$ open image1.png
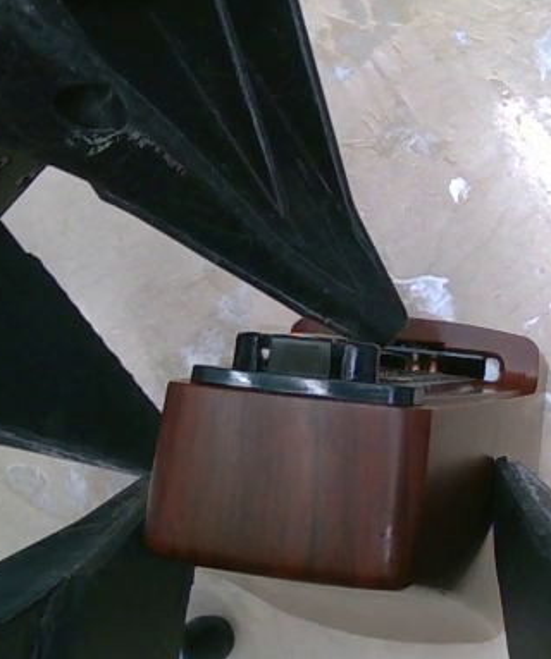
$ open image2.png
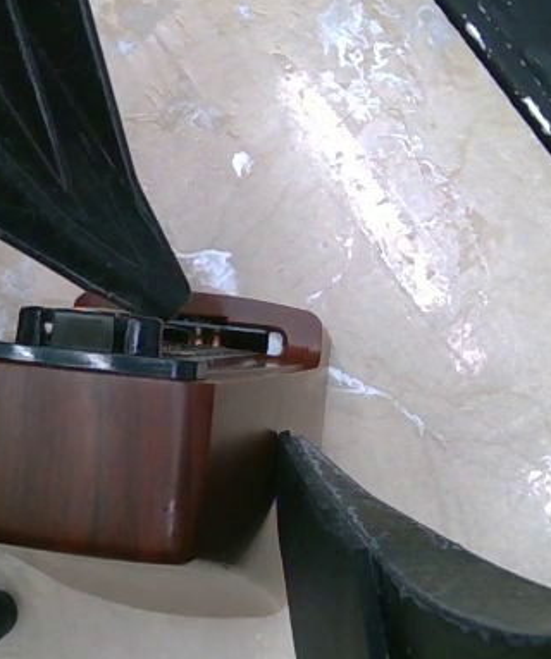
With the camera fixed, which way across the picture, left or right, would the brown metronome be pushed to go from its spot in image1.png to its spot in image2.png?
left
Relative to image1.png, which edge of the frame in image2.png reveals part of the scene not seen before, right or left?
right
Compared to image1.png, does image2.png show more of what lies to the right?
yes
